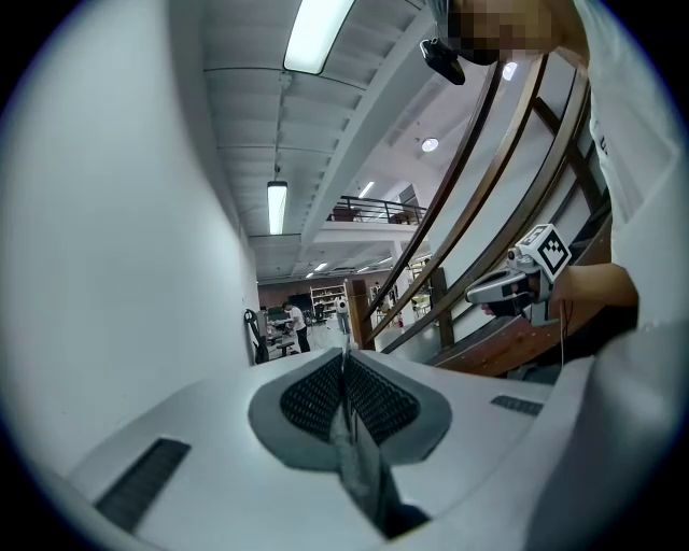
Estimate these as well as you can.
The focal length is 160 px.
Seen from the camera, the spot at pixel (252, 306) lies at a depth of 2688 mm.
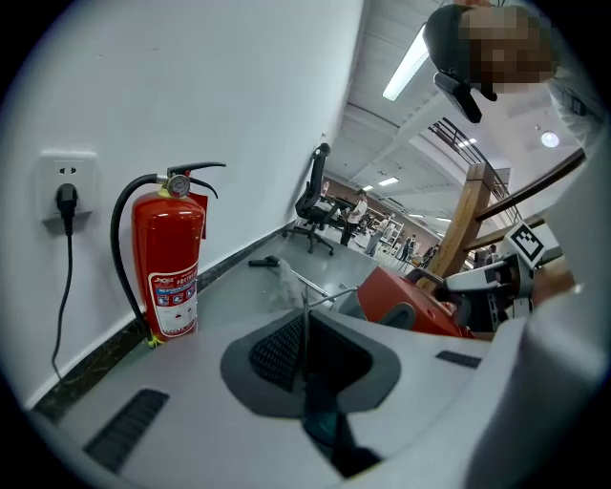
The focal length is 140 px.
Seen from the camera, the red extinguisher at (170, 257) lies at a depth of 180 mm.
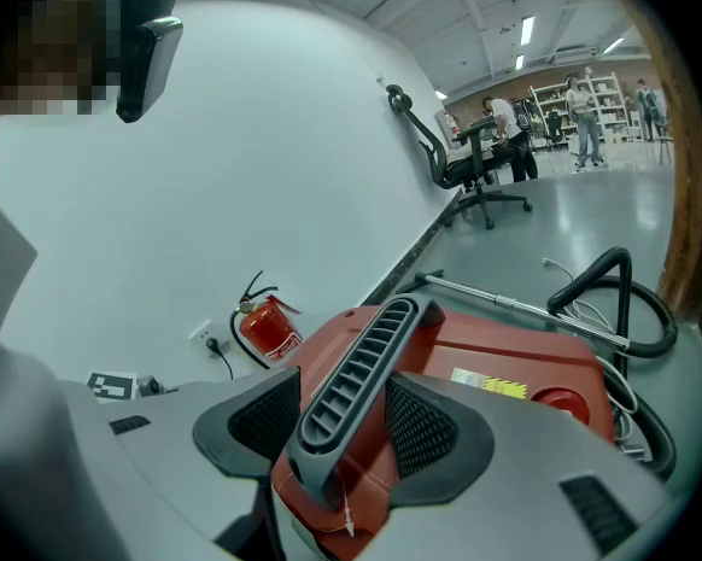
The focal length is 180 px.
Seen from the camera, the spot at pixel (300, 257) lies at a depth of 644 mm.
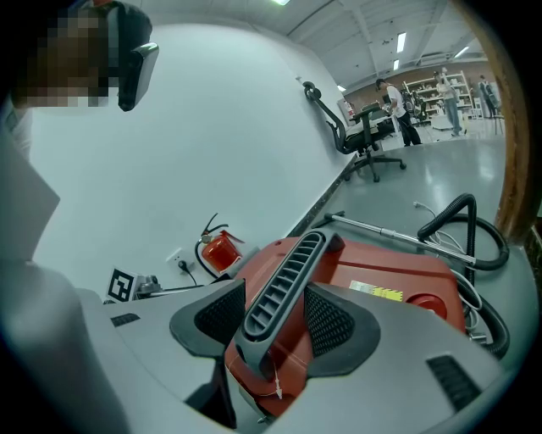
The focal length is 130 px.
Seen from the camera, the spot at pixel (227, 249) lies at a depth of 475 mm.
